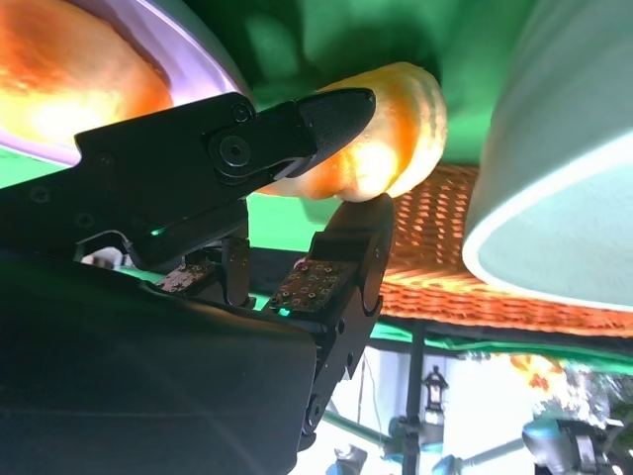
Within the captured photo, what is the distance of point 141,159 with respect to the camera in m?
0.072

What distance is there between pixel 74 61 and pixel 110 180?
0.109m

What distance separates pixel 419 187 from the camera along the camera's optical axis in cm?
24.5

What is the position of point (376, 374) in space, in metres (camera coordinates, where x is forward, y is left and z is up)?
(1.725, -0.244, -0.621)

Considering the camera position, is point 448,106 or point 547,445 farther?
point 547,445

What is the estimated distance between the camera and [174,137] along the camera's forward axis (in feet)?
0.247

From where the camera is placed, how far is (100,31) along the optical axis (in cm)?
14.9

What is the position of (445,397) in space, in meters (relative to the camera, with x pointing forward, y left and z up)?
(1.288, -0.416, -0.542)

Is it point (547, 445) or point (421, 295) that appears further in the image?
point (547, 445)

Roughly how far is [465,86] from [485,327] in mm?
689

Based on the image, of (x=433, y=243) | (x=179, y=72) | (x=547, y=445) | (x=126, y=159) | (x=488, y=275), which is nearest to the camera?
(x=126, y=159)

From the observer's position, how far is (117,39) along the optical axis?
155mm

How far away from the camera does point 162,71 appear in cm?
17.8

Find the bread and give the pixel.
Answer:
(401, 120)

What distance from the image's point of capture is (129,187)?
7.0 centimetres

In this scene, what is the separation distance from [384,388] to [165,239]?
1.716 metres

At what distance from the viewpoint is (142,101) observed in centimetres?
17.1

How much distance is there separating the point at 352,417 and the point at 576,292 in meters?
1.756
